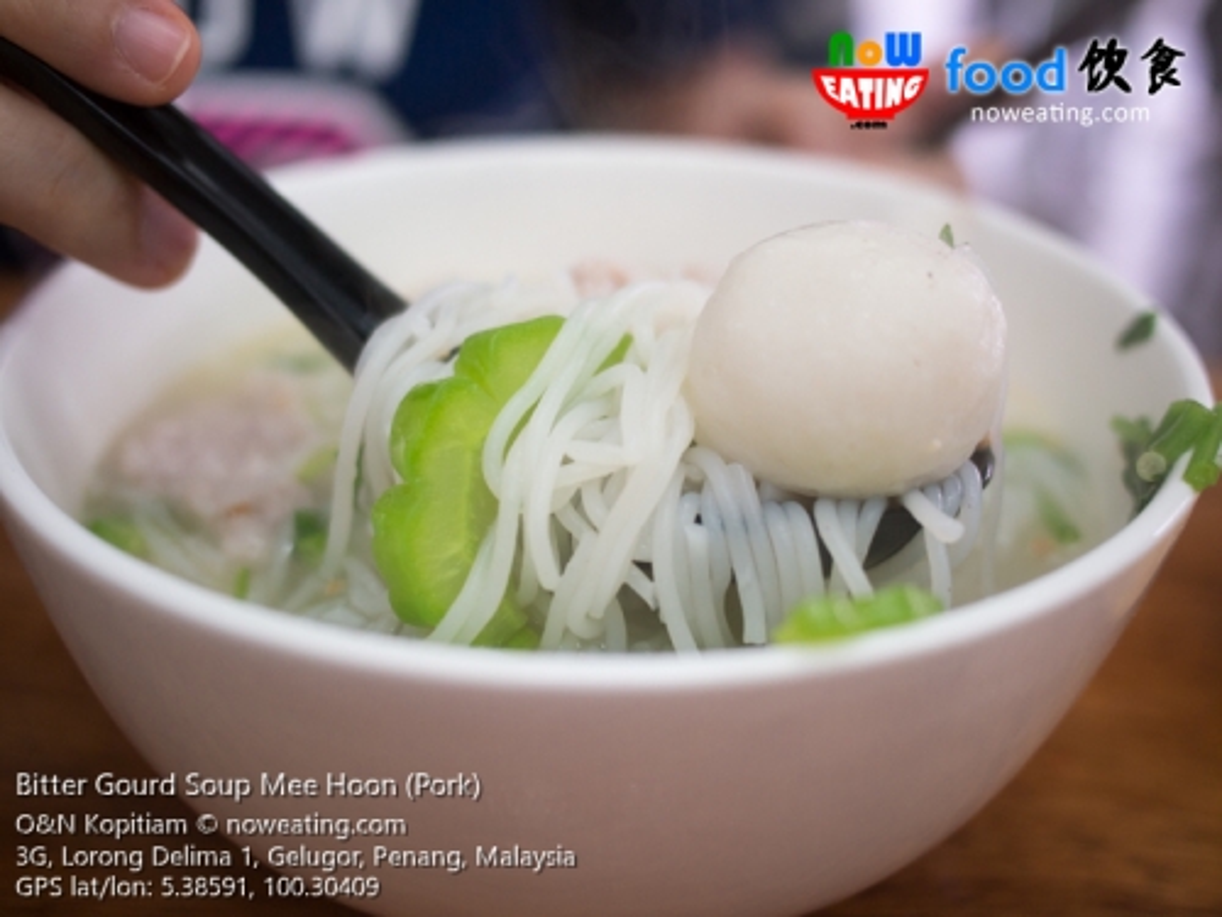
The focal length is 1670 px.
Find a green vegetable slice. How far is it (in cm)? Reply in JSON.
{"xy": [453, 480], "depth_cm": 20.8}
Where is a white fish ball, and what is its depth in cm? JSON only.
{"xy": [849, 360], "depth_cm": 19.5}
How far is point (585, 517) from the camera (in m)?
0.21
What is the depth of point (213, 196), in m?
0.23
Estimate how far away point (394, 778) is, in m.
0.17
